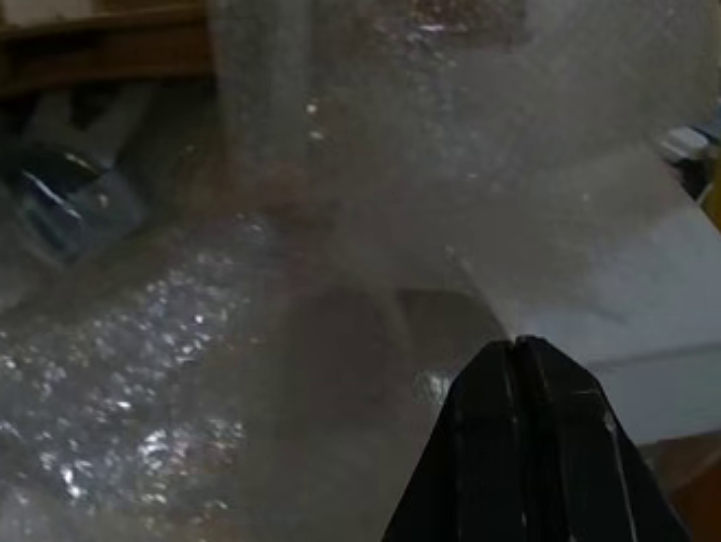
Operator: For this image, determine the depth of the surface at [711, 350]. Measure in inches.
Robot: It's 17.8 in away.
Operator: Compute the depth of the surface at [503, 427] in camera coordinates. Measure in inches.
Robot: Close to 3.3 in.
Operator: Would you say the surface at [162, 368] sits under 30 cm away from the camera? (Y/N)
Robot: N.
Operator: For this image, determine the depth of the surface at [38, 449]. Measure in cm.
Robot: Depth: 38.9 cm.
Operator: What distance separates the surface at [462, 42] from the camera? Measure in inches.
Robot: Its depth is about 16.4 in.
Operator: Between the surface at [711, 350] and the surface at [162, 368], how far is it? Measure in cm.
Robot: The distance is about 28.0 cm.
